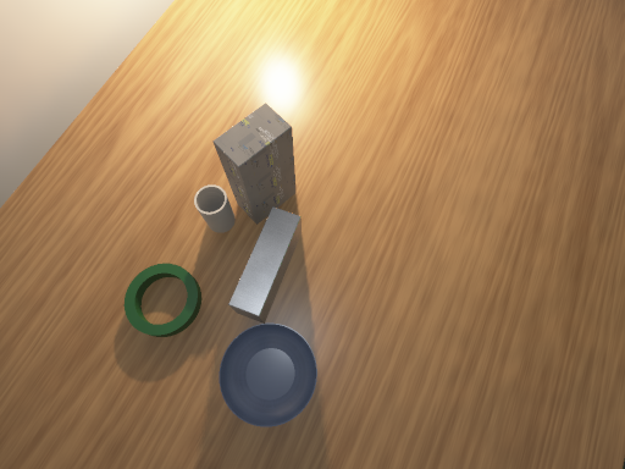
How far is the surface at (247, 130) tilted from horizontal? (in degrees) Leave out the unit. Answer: 0
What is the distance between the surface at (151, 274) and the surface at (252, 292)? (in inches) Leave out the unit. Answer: 6.6
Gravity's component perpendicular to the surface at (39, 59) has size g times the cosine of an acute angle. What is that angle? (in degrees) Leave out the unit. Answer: 90
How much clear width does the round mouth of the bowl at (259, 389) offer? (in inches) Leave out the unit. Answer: 5.1
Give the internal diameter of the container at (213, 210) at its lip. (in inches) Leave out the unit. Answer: 1.6
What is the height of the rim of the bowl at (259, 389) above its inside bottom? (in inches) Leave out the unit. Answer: 1.2
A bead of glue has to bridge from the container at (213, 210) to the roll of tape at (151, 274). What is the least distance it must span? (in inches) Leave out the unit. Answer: 3.0
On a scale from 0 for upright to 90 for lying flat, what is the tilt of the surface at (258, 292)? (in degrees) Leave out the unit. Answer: 90
